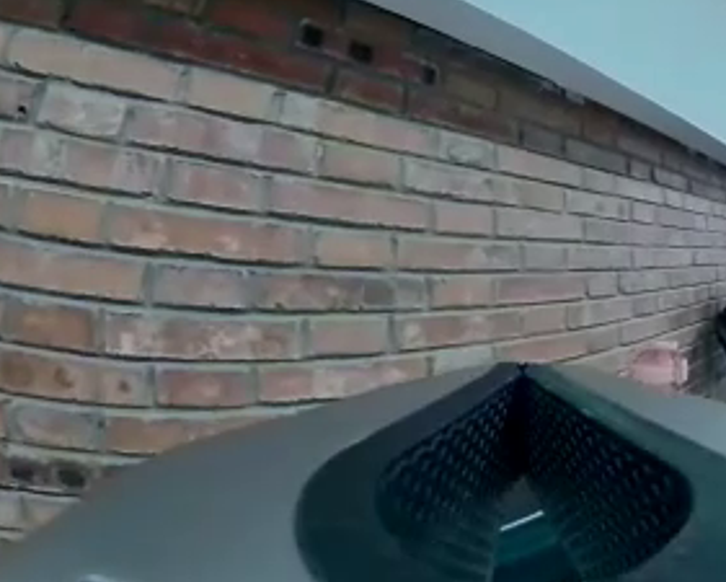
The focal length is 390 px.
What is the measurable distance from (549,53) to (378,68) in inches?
11.64

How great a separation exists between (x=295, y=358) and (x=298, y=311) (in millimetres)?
61

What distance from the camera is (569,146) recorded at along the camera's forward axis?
70.4cm

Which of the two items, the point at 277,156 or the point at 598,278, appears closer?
the point at 277,156

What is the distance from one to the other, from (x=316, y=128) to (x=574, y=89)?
1.726 ft

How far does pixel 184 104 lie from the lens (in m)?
0.486

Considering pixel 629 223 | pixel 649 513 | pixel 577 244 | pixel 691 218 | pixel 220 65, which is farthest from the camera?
pixel 691 218

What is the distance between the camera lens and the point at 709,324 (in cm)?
99.4

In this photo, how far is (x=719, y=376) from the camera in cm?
103.9

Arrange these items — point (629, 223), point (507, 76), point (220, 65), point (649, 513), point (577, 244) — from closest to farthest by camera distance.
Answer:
1. point (649, 513)
2. point (220, 65)
3. point (507, 76)
4. point (577, 244)
5. point (629, 223)

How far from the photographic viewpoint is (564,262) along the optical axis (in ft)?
2.364

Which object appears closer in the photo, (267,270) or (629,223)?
(267,270)

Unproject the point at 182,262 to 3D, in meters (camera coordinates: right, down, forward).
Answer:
(-0.222, -0.026, 0.510)

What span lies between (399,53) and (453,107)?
13.1 centimetres

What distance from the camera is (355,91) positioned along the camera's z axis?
550mm

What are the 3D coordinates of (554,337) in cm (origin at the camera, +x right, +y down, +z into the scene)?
(36.0, 10.8, 72.2)

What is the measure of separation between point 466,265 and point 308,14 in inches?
18.37

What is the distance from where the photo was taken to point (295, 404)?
0.568 m

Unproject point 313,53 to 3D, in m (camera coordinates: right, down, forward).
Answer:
(-0.094, -0.331, 0.525)

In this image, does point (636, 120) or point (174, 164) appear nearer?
point (174, 164)

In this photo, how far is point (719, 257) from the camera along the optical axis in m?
1.010

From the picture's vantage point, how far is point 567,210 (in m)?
0.713

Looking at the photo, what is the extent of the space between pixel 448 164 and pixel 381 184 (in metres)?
0.125
